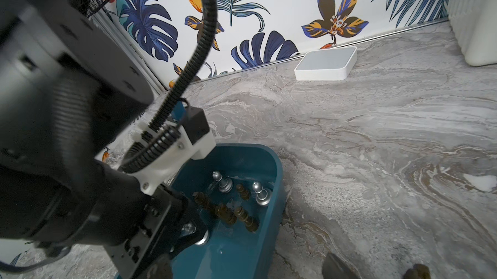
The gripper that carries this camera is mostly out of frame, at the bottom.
Input: Determine whether the gripper is lined up with the silver pawn at (224, 182) to a tolerance of 5 cm.
[1] Yes
[2] No
Output: 2
Input: How much more must the gripper move forward for its fingers to be level with the small white box at (329, 63)?
[1] 23 cm
[2] 34 cm
Output: 2
Input: Must the end effector translate rightward to align with the small white box at (329, 63)?
[1] No
[2] Yes
Output: 2
Input: I'd like the distance from the camera to the silver pawn at (224, 182).
[1] 9 cm
[2] 5 cm
[3] 30 cm
[4] 16 cm
Output: 3
